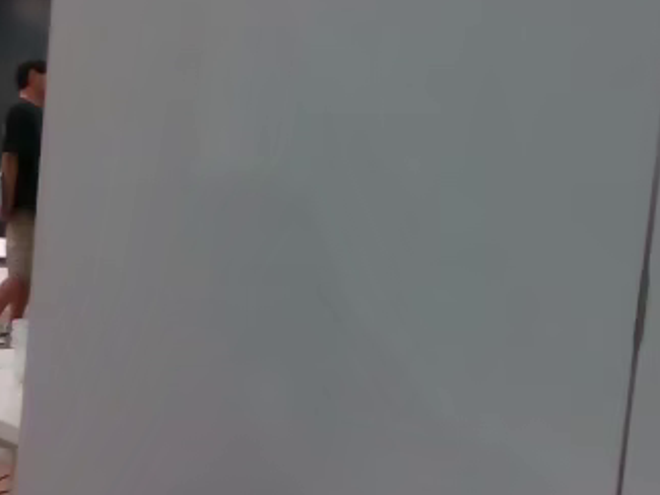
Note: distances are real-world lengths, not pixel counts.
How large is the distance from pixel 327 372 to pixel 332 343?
0.018 metres

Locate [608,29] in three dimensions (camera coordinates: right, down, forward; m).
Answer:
(0.165, -0.130, 0.720)

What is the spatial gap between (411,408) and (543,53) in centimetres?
23.1

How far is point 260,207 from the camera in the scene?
753 millimetres

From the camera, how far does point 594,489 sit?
0.750 m

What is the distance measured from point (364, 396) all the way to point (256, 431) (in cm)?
7.0

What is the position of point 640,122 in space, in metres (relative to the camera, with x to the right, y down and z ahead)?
(0.185, -0.075, 0.722)

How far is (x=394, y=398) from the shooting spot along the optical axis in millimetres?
757

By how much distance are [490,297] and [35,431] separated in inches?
11.41

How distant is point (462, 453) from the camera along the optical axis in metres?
0.757

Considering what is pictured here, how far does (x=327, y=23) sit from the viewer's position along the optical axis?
739 millimetres

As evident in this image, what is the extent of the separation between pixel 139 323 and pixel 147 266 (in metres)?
0.035

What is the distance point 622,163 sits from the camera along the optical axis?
724mm

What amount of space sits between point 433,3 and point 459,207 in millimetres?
123

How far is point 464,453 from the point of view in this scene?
0.757 metres

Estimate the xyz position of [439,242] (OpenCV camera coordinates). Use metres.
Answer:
(0.066, -0.003, 0.745)

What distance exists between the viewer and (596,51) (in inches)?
28.44

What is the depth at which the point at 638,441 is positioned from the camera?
0.743 meters
